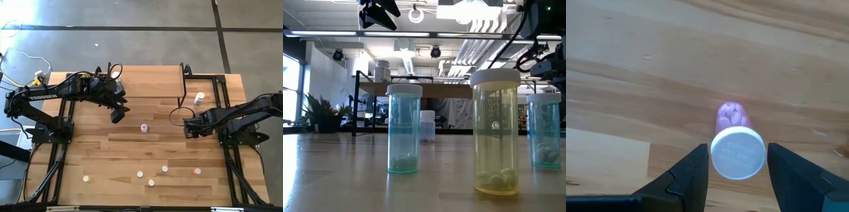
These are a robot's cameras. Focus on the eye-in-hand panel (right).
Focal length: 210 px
what correction lines the end effector up with the pink bottle at [736, 146]? horizontal and vertical
Give it in millimetres.
Left by 4 millimeters, then up by 9 millimeters
